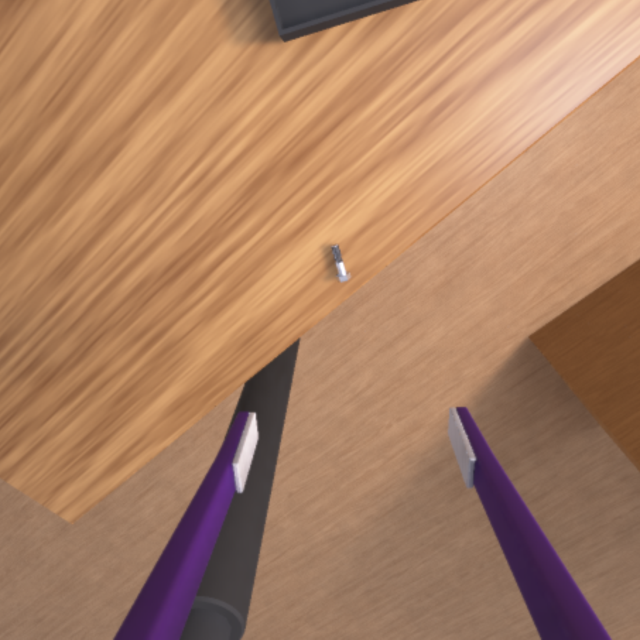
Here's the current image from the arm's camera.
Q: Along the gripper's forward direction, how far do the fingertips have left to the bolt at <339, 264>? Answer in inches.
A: 6.4 inches or so.
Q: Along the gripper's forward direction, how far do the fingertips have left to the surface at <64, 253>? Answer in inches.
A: 6.6 inches or so.
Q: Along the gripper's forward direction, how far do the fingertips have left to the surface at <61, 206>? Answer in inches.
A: 6.6 inches or so.
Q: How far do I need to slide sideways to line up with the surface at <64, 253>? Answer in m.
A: Should be 0.206 meters to the left.
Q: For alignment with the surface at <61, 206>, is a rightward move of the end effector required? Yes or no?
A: no
